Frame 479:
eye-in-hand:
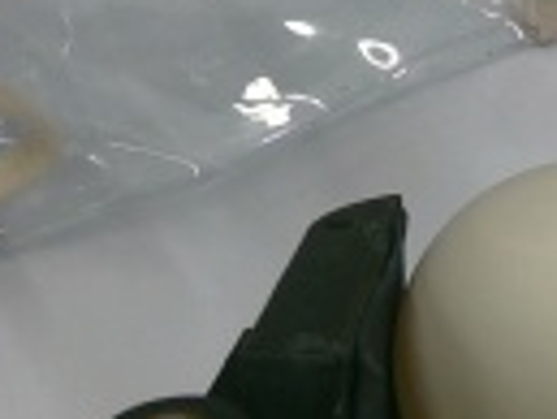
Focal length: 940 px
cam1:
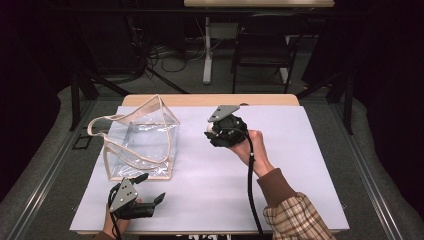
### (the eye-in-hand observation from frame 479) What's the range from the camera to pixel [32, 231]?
29.9 cm

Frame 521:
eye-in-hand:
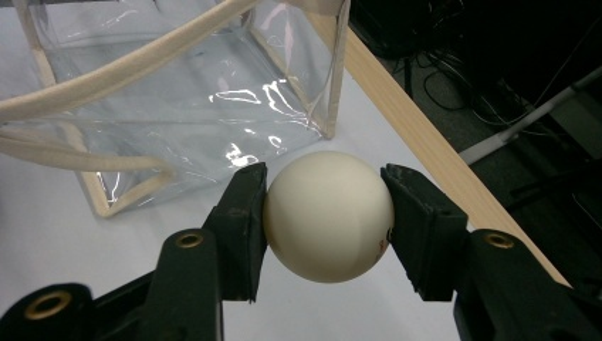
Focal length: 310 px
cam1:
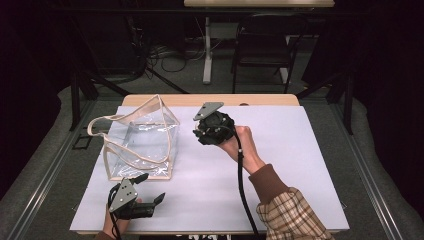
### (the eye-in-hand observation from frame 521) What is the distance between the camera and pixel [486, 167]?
136.9 cm

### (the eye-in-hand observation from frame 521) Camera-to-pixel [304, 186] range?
8.6 cm

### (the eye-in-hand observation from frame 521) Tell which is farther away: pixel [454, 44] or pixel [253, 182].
pixel [454, 44]

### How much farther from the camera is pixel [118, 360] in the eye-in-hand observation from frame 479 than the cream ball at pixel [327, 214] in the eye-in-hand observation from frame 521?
19.9 cm

